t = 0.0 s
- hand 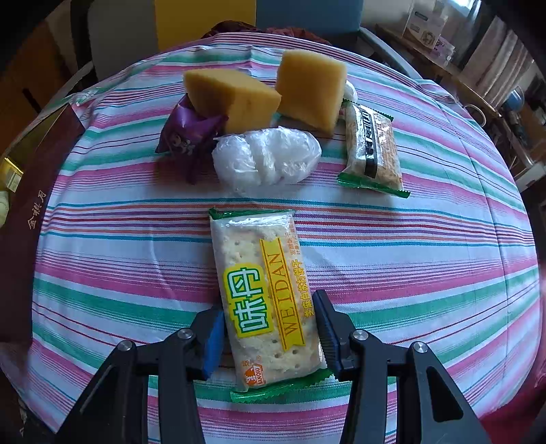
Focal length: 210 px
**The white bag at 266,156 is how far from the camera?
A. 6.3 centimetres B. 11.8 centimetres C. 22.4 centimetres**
B

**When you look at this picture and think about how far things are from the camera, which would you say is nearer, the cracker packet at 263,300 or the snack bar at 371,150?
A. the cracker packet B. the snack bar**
A

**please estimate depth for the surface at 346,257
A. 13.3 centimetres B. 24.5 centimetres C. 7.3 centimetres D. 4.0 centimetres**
A

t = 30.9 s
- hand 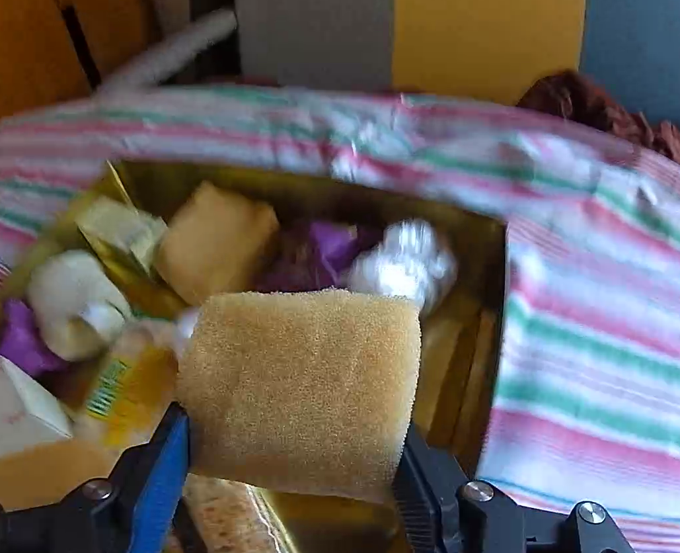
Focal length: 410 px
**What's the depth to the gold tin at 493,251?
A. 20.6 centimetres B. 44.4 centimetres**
A

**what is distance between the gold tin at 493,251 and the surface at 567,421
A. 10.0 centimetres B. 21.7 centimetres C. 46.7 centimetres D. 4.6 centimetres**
A

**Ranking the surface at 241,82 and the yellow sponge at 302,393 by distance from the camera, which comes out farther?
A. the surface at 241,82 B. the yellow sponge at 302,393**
A

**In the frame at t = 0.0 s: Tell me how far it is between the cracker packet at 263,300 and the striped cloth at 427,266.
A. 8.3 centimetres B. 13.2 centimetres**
B

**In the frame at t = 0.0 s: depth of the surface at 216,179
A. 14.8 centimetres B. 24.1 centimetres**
A

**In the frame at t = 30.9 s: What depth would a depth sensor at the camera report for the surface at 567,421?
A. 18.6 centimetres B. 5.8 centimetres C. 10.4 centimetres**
A

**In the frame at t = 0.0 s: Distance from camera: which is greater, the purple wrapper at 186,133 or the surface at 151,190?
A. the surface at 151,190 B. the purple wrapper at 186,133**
A

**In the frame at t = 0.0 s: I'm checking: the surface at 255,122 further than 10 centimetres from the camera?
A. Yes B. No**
A

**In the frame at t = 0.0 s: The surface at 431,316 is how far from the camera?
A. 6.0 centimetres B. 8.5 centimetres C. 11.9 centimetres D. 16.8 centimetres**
C

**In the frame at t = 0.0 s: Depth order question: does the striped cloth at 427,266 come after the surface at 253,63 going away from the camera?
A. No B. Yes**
A

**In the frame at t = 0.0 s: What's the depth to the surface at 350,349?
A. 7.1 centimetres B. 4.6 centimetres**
A

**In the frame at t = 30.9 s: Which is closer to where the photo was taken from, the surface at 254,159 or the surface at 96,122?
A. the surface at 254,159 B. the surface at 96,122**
A

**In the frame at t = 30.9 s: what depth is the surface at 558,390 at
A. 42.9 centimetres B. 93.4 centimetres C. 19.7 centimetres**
C

